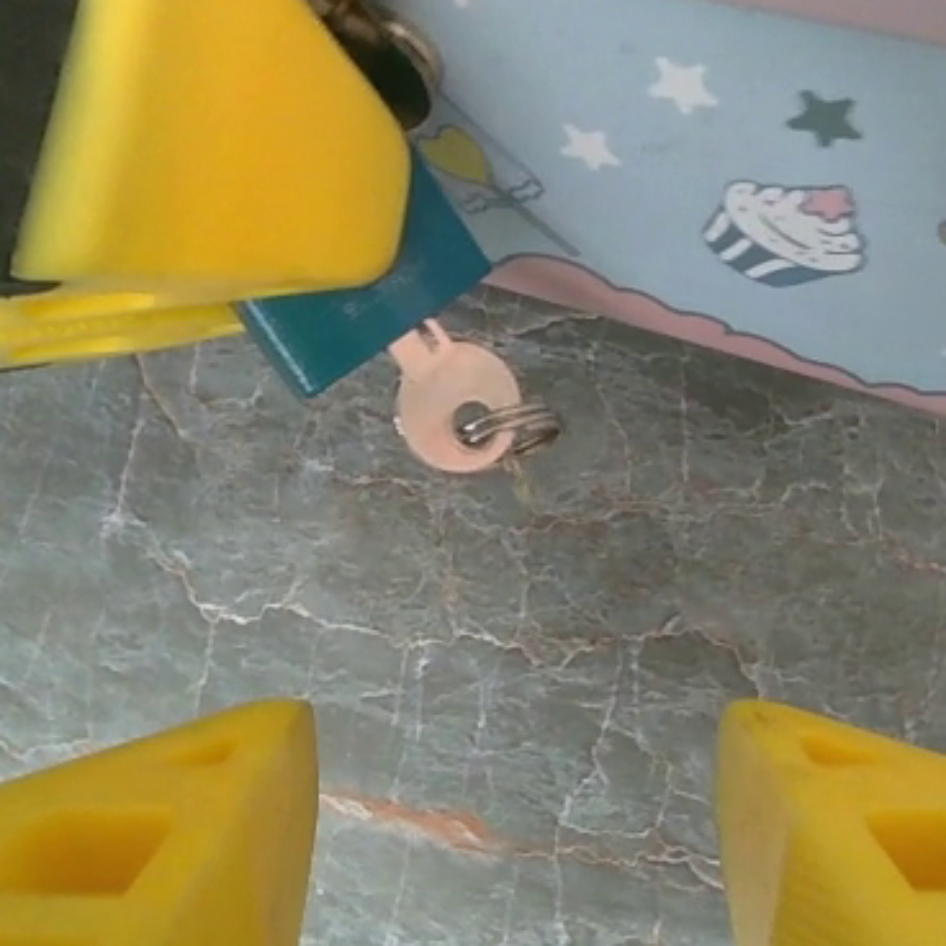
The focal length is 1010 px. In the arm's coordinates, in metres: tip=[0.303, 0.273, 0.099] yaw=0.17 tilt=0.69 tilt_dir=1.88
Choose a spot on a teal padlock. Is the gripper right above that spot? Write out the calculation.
Teal padlock: pixel (356, 325)
Spot straight below the gripper: (569, 679)
Offset right in the image: about -0.015 m
Offset up in the image: about 0.039 m
Image right, in the arm's axes = (cos(yaw), sin(yaw)) = (cos(0.17), sin(0.17)) = (0.986, 0.169)
Image up, in the arm's axes = (-sin(yaw), cos(yaw)) = (-0.169, 0.986)
Move = offset right * image right + offset up * image up = -0.015 * (0.986, 0.169) + 0.039 * (-0.169, 0.986) = (-0.021, 0.036) m
Goal = tip + move = (0.303, 0.273) + (-0.021, 0.036) = (0.282, 0.309) m
Length of the move = sqrt((-0.021)^2 + 0.036^2) = 0.042 m
Lined up (within 0.02 m)? 0.042 >= 0.02, so no
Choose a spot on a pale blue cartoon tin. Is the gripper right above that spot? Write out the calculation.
Pale blue cartoon tin: pixel (787, 147)
Spot straight below the gripper: (569, 679)
Offset right in the image: about 0.027 m
Offset up in the image: about 0.054 m
Image right, in the arm's axes = (cos(yaw), sin(yaw)) = (cos(0.17), sin(0.17)) = (0.986, 0.169)
Image up, in the arm's axes = (-sin(yaw), cos(yaw)) = (-0.169, 0.986)
Move = offset right * image right + offset up * image up = 0.027 * (0.986, 0.169) + 0.054 * (-0.169, 0.986) = (0.017, 0.058) m
Goal = tip + move = (0.303, 0.273) + (0.017, 0.058) = (0.320, 0.331) m
Length of the move = sqrt(0.017^2 + 0.058^2) = 0.060 m
Lined up (within 0.02 m)? 0.060 >= 0.02, so no
